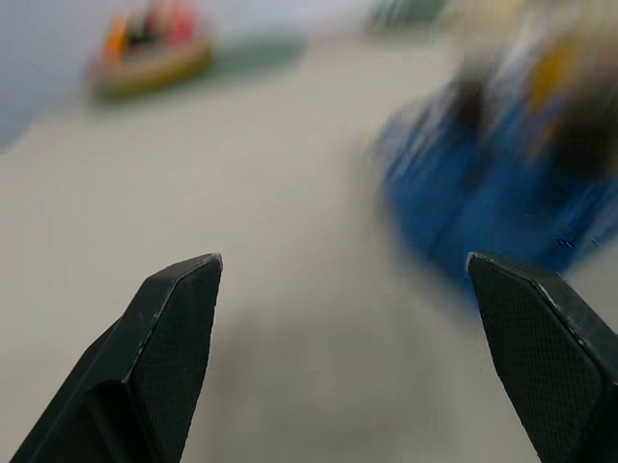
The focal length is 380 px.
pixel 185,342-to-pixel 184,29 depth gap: 49.1 centimetres
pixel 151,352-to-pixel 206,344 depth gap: 2.7 centimetres
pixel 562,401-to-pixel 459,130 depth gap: 15.5 centimetres
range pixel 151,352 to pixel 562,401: 7.0 centimetres
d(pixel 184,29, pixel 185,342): 61.2 centimetres
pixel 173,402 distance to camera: 7.0 centimetres
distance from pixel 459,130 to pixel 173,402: 20.8 centimetres
